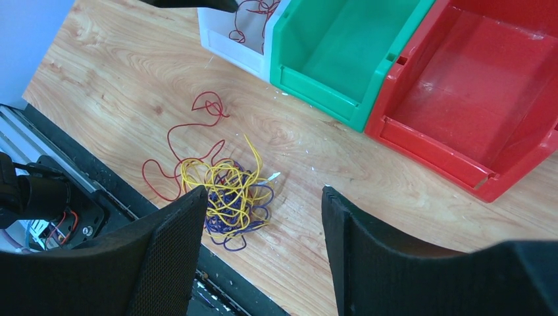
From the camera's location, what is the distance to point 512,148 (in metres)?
0.23

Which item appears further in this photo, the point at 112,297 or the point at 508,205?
the point at 508,205

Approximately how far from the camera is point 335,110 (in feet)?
0.94

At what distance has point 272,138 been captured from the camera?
0.34m

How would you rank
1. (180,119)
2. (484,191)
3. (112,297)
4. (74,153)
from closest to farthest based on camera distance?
(112,297), (484,191), (180,119), (74,153)

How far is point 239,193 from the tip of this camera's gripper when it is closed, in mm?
143

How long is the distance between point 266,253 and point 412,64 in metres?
0.24

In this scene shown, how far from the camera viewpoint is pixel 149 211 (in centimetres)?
39.8

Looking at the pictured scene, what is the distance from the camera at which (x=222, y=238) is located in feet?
1.12

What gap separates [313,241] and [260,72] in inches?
7.76

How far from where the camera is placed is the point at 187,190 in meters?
0.37

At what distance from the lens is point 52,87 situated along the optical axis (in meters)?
0.53

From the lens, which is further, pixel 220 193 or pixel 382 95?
pixel 220 193

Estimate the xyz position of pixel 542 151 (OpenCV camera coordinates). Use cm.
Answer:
(17.7, -0.3, 18.7)

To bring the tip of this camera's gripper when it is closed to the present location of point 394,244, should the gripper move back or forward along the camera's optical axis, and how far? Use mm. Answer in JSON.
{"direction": "back", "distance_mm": 76}

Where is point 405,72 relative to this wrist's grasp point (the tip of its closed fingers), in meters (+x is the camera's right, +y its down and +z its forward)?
(0.114, -0.090, 0.087)

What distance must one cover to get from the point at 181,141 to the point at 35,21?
1.496 ft

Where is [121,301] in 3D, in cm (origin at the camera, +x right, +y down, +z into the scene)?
(-3.7, 3.4, 6.6)

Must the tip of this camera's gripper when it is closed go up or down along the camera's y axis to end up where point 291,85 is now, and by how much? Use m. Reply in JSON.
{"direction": "up", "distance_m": 0.096}

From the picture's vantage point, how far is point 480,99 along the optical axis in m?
0.27

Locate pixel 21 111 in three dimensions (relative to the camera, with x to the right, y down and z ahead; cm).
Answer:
(-54.2, -9.5, 59.5)

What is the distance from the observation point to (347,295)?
0.320 ft

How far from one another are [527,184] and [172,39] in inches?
18.77

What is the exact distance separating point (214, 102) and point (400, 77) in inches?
9.53

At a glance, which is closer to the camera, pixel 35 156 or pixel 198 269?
pixel 198 269

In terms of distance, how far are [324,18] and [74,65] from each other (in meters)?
0.47

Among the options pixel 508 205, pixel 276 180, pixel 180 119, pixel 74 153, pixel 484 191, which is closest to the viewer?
pixel 484 191
